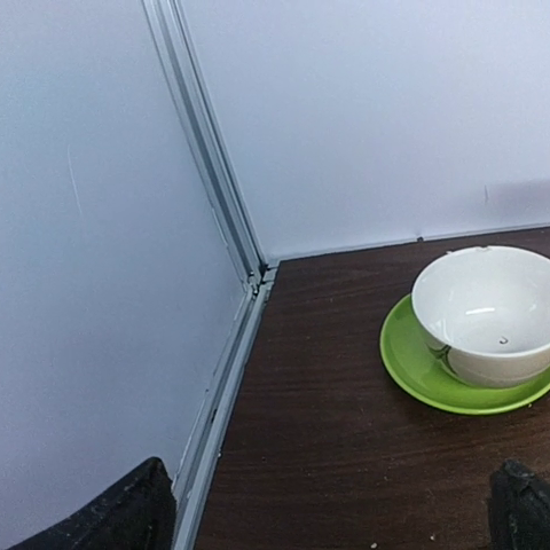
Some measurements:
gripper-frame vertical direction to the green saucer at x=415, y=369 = Down
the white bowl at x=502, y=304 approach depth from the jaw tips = 19.3 cm
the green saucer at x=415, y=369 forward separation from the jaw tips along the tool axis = 16.4 cm
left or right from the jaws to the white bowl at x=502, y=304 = Right
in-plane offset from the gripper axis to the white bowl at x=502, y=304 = Right 13.6 cm / down 4.4 cm
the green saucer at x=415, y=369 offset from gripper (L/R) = Right 6.2 cm
